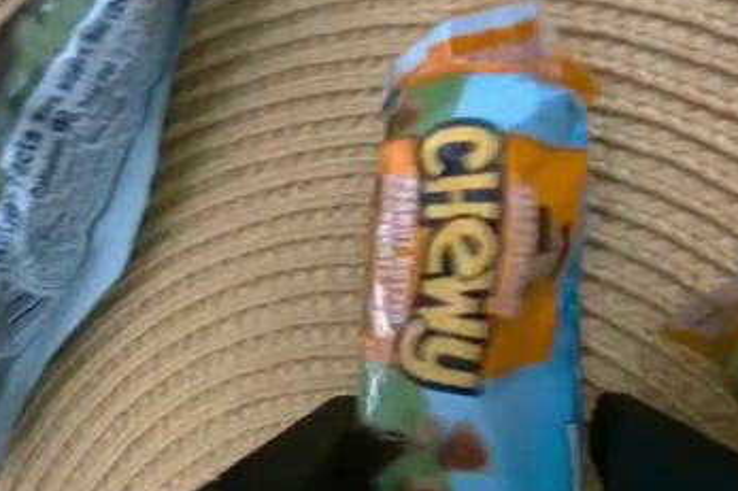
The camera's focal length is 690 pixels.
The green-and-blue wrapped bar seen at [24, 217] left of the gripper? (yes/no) yes
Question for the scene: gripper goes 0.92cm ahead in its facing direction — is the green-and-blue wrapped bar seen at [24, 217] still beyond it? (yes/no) yes
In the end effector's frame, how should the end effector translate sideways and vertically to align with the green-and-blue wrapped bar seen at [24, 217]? 7.9cm to the left, then 3.0cm up
